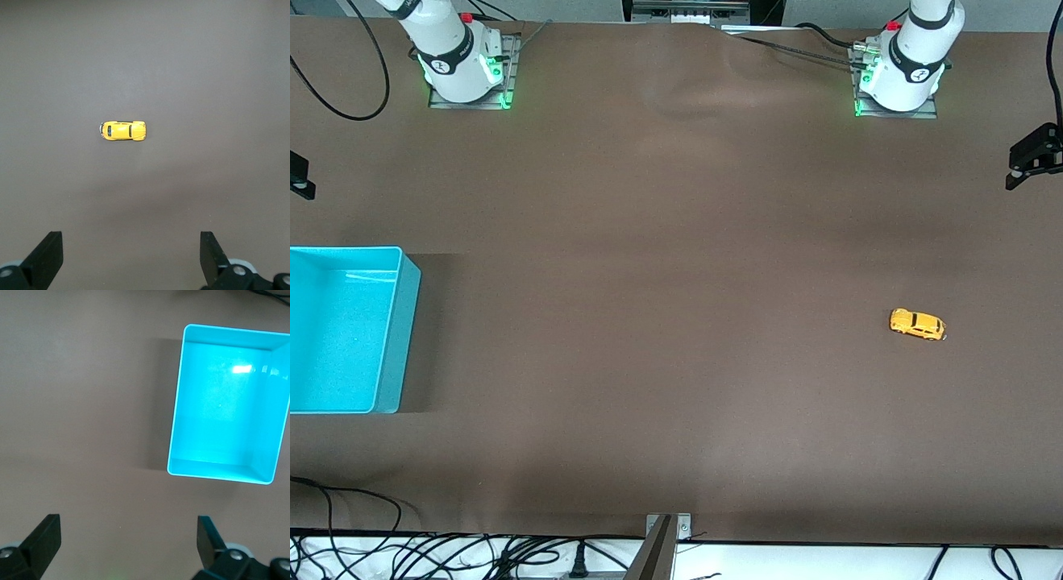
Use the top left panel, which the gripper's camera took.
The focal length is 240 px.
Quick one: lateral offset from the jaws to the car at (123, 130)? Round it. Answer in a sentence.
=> Laterally, the car at (123, 130) lies away from the gripper tips by 5 centimetres to the left.
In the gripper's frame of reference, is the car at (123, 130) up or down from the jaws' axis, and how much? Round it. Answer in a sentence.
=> On the wrist cam picture, the car at (123, 130) is away from where the fingers aim, vertically, by 7 centimetres up.
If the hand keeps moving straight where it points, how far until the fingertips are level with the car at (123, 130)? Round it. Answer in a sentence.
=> The approach depth from the fingertips to the car at (123, 130) is about 41 centimetres.
